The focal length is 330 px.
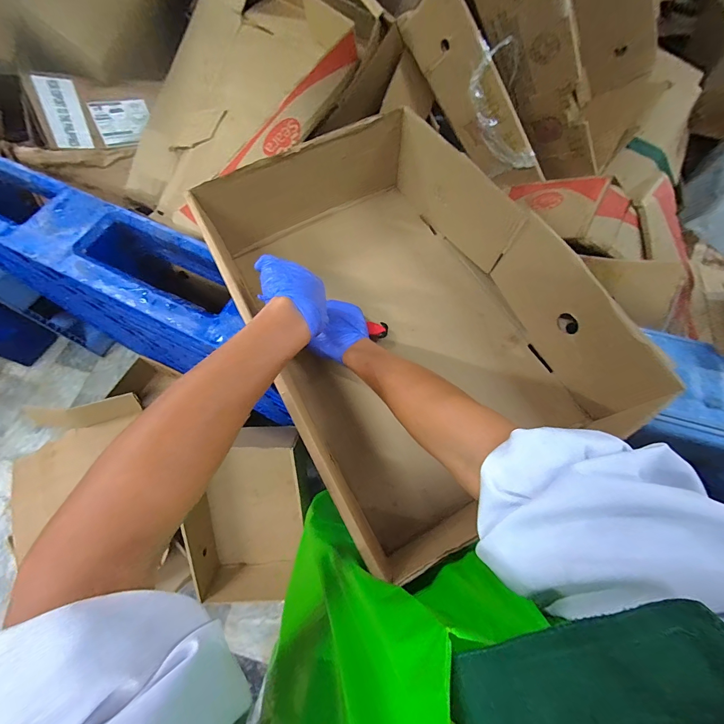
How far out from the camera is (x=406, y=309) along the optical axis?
22.59 inches

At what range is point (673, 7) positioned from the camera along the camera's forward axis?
3.794ft

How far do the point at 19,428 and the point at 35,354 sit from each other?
1.128 feet

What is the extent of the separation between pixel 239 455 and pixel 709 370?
119.2 centimetres

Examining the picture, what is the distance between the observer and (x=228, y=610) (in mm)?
1132

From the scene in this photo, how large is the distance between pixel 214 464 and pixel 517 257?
501 mm

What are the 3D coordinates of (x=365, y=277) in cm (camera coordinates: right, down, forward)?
(0.6, -15.7, 62.0)

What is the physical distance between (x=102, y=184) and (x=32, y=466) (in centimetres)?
122.8

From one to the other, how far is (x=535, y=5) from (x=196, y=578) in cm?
168.7

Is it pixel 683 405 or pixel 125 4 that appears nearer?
pixel 683 405

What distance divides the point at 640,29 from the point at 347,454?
49.09 inches

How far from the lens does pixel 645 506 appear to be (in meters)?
0.17

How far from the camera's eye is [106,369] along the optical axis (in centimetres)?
148.4

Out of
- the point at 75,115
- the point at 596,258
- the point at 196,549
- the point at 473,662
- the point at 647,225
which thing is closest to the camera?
the point at 473,662

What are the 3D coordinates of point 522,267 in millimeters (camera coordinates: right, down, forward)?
(249, -147, 514)

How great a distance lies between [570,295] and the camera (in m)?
0.46

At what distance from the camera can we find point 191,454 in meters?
0.23

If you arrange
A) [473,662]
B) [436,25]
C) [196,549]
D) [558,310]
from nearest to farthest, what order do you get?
[473,662] → [558,310] → [436,25] → [196,549]

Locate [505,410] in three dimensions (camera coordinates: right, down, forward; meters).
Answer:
(0.221, 0.075, 0.510)

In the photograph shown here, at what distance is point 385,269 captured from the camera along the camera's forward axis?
620 millimetres

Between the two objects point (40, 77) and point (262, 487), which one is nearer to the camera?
point (40, 77)

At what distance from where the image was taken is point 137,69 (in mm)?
877
